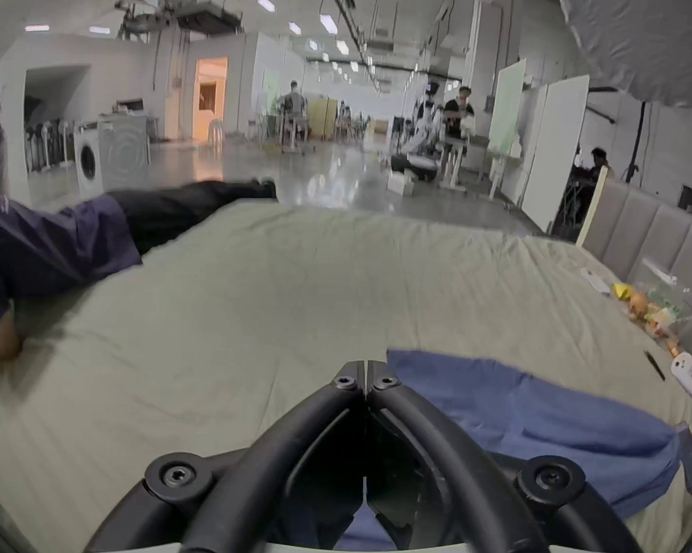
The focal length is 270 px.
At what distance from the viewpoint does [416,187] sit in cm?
349.3

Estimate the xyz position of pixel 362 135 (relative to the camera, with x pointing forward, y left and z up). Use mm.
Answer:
(6187, -372, 3531)

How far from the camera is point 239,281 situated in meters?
0.537

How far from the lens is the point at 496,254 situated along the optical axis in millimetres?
776

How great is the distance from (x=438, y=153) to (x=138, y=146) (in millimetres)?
4090

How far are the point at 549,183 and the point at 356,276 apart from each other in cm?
289.7

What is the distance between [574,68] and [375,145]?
5.663m

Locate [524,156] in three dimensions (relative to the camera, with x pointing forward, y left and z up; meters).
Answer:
(2.906, -2.420, 1.579)

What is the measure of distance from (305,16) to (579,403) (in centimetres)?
816.9

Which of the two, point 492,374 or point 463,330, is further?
point 463,330

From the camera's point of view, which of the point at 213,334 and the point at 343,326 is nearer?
the point at 213,334

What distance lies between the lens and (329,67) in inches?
222.65

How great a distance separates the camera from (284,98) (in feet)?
16.580

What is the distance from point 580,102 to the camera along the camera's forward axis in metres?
1.532

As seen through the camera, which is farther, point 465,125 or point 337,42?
point 337,42

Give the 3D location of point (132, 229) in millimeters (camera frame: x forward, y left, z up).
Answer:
(545, 540, 99)

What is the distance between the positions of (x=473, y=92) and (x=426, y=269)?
556.0 centimetres

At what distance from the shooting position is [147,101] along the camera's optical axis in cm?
476.8

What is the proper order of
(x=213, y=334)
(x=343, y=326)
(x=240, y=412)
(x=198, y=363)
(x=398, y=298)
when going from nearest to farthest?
(x=240, y=412) < (x=198, y=363) < (x=213, y=334) < (x=343, y=326) < (x=398, y=298)

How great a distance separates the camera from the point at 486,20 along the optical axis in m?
3.323

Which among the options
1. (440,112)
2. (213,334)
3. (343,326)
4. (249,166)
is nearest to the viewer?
(213,334)

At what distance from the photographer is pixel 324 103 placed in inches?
230.60

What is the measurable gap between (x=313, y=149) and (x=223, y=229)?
520.3 centimetres
